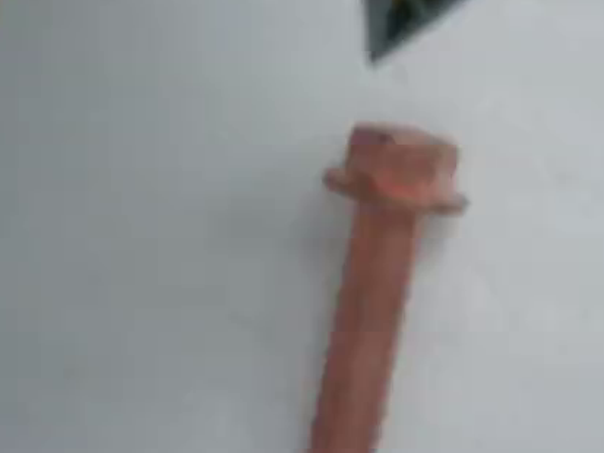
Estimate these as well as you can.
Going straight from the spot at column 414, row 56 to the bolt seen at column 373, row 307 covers 8.4cm.
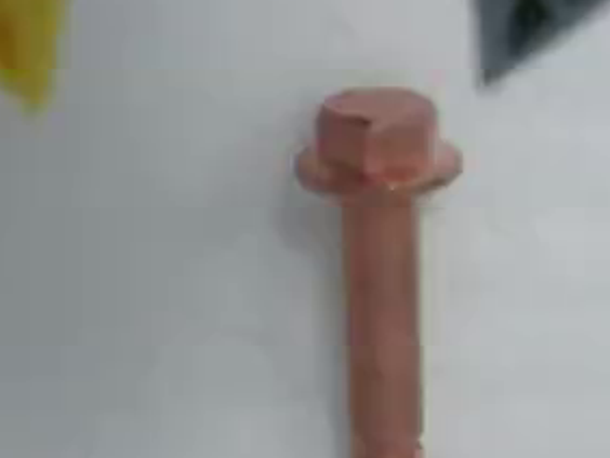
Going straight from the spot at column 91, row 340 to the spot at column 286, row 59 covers 7.5cm.
